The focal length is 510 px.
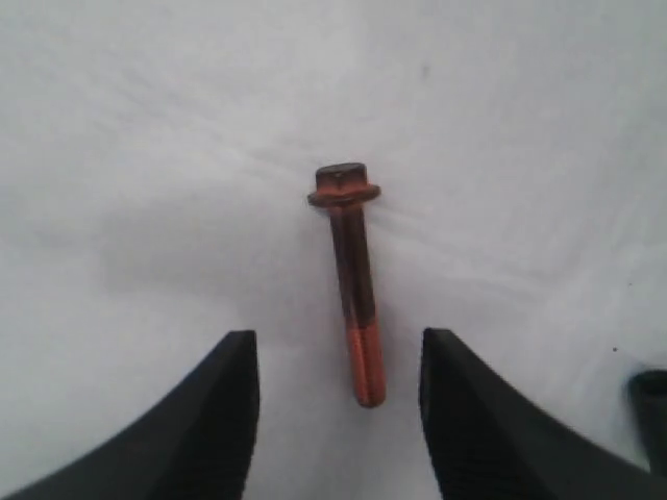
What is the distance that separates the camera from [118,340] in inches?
5.98

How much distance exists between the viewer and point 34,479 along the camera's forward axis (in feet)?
0.509

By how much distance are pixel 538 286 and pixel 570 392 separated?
0.127 ft

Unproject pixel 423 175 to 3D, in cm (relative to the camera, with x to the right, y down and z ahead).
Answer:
(2.7, -1.6, 15.6)

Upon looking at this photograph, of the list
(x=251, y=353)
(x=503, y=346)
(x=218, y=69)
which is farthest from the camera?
(x=503, y=346)

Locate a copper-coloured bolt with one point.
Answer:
(351, 281)

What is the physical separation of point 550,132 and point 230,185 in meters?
0.098

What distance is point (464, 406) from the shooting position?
0.088 meters

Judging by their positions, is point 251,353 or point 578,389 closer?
point 251,353

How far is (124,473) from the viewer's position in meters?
0.065

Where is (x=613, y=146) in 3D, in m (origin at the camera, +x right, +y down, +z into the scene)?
(0.087, -0.025, 0.162)

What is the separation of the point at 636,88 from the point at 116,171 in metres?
0.157

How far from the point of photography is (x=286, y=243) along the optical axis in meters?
0.154

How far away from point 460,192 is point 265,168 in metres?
0.060

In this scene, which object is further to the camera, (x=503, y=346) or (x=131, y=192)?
(x=503, y=346)

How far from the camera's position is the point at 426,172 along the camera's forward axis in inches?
6.14

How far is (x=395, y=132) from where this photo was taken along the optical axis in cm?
15.3

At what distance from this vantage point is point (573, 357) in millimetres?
171
